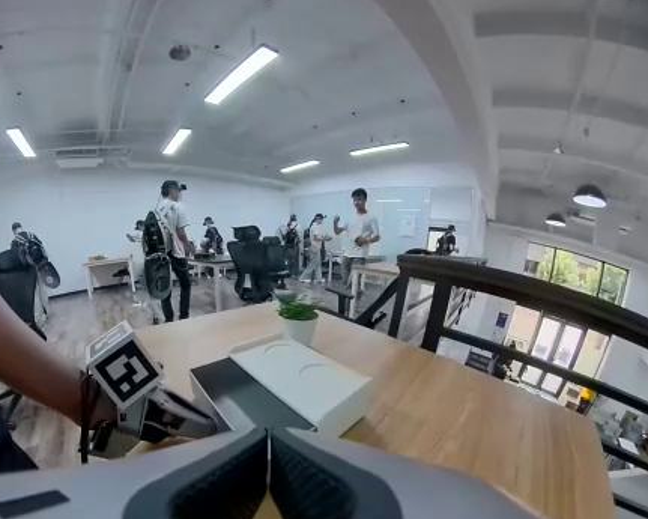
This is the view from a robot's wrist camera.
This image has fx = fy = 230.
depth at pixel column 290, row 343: 46cm
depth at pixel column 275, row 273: 264cm
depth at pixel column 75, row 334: 163cm
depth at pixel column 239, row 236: 238cm
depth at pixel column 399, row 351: 65cm
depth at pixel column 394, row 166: 542cm
